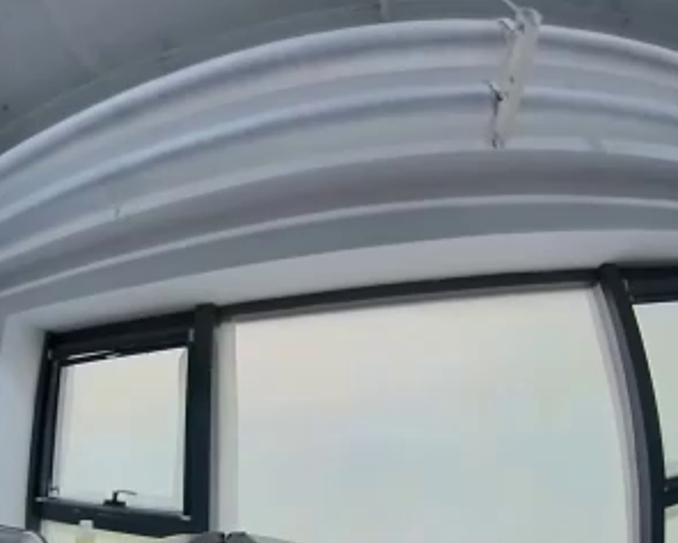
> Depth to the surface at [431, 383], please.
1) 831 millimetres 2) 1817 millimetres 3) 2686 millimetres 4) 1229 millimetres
4
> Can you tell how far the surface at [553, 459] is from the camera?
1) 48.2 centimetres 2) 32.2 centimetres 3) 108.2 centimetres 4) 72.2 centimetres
3
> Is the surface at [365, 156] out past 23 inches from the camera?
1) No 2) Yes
2
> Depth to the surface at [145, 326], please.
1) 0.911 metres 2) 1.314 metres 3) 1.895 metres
2
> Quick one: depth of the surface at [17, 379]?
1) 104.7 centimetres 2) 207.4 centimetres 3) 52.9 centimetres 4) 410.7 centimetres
1
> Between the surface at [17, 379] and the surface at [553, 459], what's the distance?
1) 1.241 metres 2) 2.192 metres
2
